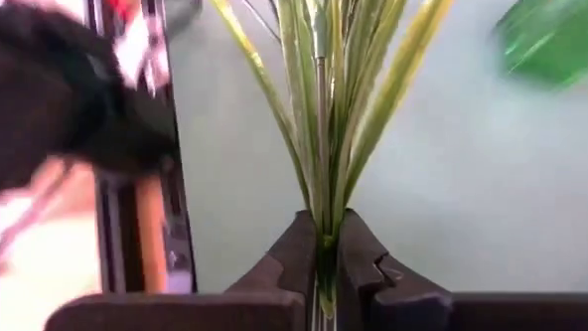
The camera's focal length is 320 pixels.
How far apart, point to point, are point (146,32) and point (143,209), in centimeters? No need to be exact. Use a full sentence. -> The segment joining point (146,32) and point (143,209) has a length of 15 centimeters.
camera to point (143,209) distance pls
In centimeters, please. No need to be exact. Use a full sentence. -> Looking through the camera, point (143,209) is about 25 centimeters away.
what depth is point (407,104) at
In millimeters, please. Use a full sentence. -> Point (407,104) sits 224 millimeters from the camera.
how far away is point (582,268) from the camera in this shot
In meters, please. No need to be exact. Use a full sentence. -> Measured from the camera, point (582,268) is 0.19 meters away.
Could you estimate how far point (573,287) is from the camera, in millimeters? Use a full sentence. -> Seen from the camera, point (573,287) lies at a depth of 186 millimeters.
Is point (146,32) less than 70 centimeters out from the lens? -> Yes.
